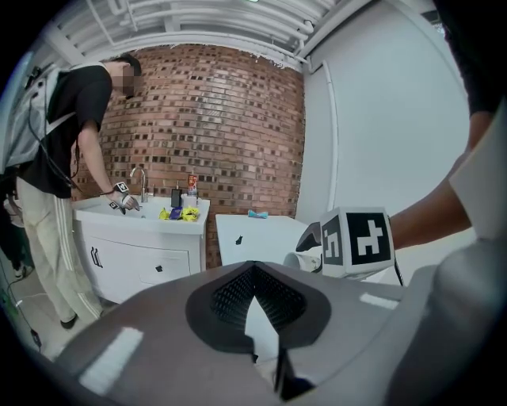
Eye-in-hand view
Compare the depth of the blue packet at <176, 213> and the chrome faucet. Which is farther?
chrome faucet
